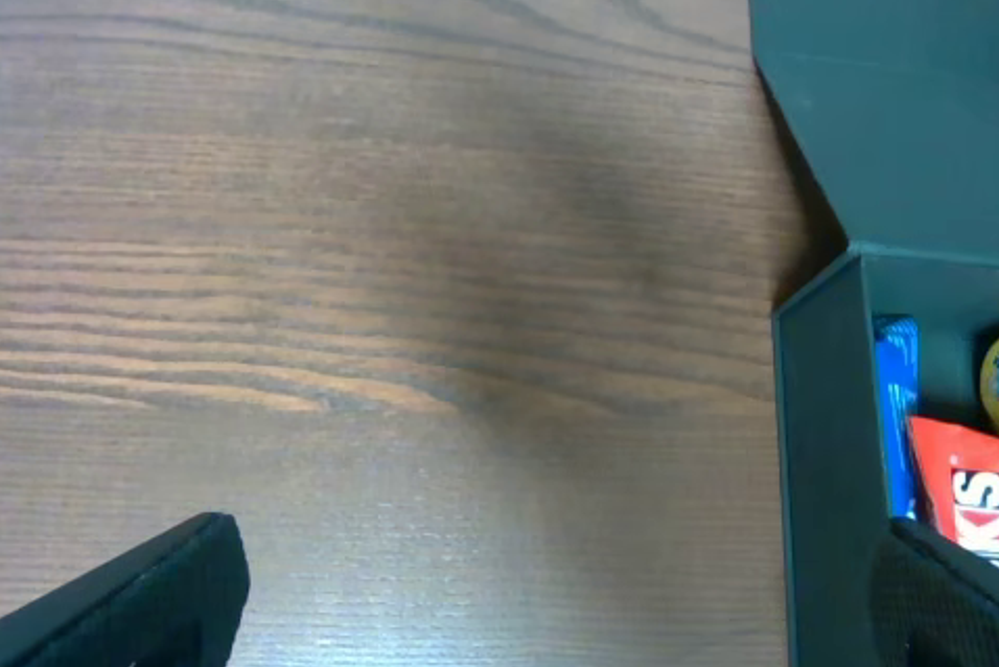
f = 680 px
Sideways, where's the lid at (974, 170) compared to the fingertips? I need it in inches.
8.2 inches right, roughly.
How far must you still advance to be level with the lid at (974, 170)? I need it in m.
Something like 0.256 meters.
